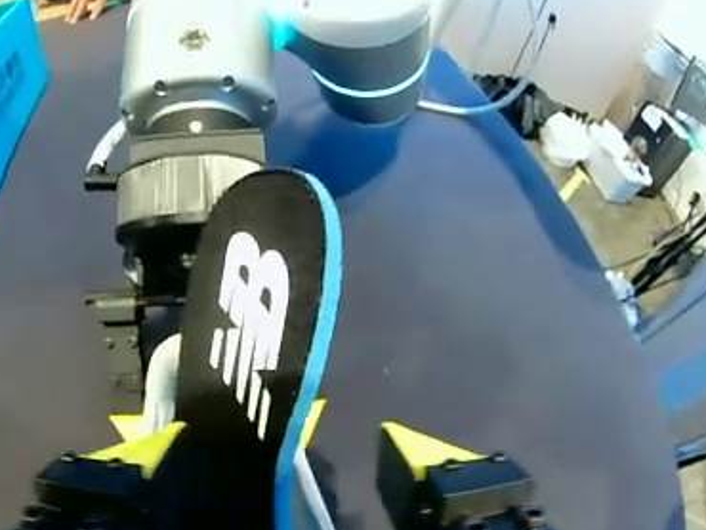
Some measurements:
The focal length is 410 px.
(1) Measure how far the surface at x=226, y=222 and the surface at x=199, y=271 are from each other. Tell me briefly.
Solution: As the crow flies, the surface at x=226, y=222 to the surface at x=199, y=271 is 0.02 m.
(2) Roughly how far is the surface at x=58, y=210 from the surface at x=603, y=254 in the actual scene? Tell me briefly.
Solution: The surface at x=58, y=210 and the surface at x=603, y=254 sit about 2.01 m from each other.
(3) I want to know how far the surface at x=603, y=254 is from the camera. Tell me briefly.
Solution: The distance between the lens and the surface at x=603, y=254 is 1.66 m.
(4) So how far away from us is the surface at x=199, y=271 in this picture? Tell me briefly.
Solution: The surface at x=199, y=271 is at a depth of 0.13 m.
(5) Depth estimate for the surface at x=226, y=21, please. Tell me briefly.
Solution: The depth of the surface at x=226, y=21 is 0.19 m.
